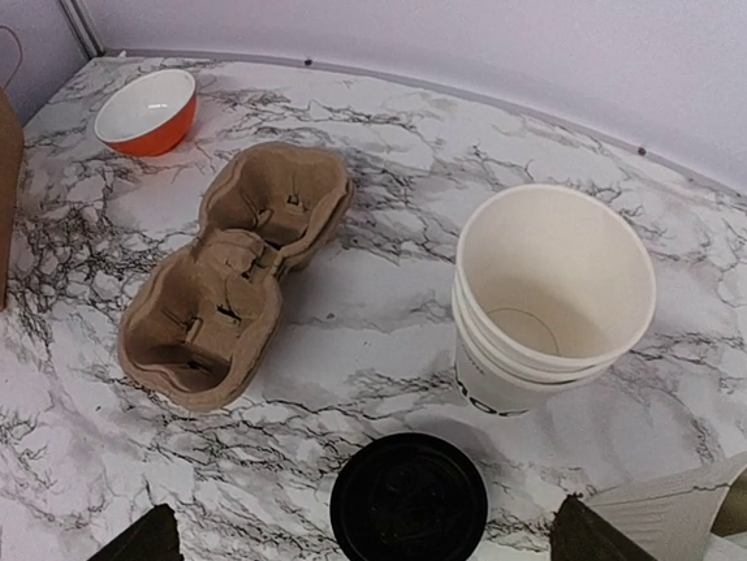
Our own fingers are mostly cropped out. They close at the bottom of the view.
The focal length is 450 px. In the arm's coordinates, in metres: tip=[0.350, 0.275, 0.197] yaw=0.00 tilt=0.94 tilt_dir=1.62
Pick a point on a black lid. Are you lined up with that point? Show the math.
Black lid: pixel (407, 510)
Going straight down, the gripper lands at: (384, 531)
Error right in the picture ≈ 0.015 m
Error up in the picture ≈ 0.013 m
Picture right, in the arm's axes = (cos(yaw), sin(yaw)) = (cos(0.00), sin(0.00)) = (1.000, 0.000)
Picture up, in the arm's axes = (-sin(yaw), cos(yaw)) = (0.000, 1.000)
Move = error right × picture right + error up × picture up = 0.015 × (1.000, 0.000) + 0.013 × (0.000, 1.000) = (0.015, 0.013) m
Goal = tip + move = (0.350, 0.275) + (0.015, 0.013) = (0.365, 0.288) m
Length of the move = √(0.015² + 0.013²) = 0.01985 m
Lined up (within 0.02 m)? 0.01985 < 0.02, so yes
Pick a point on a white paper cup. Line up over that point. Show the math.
White paper cup: pixel (556, 279)
Going straight down, the gripper lands at: (384, 531)
Error right in the picture ≈ 0.103 m
Error up in the picture ≈ 0.125 m
Picture right, in the arm's axes = (cos(yaw), sin(yaw)) = (cos(0.00), sin(0.00)) = (1.000, 0.000)
Picture up, in the arm's axes = (-sin(yaw), cos(yaw)) = (0.000, 1.000)
Move = error right × picture right + error up × picture up = 0.103 × (1.000, 0.000) + 0.125 × (0.000, 1.000) = (0.103, 0.125) m
Goal = tip + move = (0.350, 0.275) + (0.103, 0.125) = (0.453, 0.400) m
Length of the move = √(0.103² + 0.125²) = 0.162 m
Lined up before moving (within 0.02 m)? 0.162 ≥ 0.02, so no
